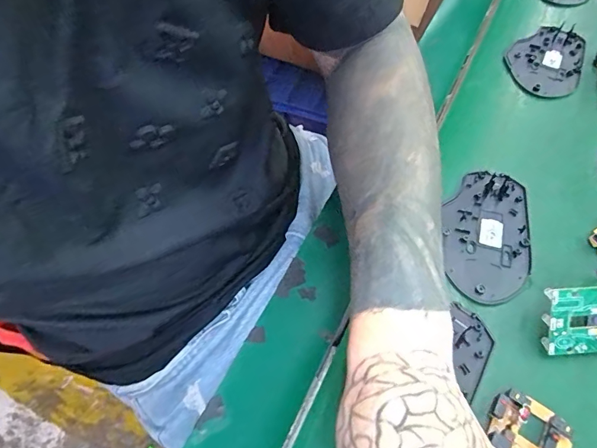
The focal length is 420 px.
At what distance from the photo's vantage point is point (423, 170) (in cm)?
25.0

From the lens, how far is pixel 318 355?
278 millimetres

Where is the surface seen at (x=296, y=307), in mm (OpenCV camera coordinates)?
(1, 55, 293)

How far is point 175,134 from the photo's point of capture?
268 millimetres

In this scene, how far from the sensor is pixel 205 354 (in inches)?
16.24

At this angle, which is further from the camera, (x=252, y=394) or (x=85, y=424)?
(x=85, y=424)

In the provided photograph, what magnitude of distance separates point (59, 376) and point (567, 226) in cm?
109.4

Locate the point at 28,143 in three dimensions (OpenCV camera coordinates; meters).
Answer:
(-0.112, -0.035, 0.190)

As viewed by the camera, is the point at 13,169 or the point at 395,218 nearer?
the point at 13,169

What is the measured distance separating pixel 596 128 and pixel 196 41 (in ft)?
1.120

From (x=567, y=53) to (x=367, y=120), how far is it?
29.7 cm

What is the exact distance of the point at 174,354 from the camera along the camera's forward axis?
1.366 feet

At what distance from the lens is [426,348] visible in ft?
0.697

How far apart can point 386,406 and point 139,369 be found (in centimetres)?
29.2

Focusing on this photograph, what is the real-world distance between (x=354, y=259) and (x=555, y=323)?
0.137 metres

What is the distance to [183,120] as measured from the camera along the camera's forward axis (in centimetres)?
26.4

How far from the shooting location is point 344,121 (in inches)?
10.49

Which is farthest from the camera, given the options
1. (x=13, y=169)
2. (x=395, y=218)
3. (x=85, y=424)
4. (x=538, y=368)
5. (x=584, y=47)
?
(x=85, y=424)

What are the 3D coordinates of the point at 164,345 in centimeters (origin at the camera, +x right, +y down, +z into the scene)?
(-12.0, 11.0, 41.9)

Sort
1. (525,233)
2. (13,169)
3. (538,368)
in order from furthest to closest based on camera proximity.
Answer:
(525,233) → (538,368) → (13,169)

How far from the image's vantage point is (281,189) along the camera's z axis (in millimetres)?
397

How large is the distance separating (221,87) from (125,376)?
11.54 inches

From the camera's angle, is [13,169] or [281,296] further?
[281,296]
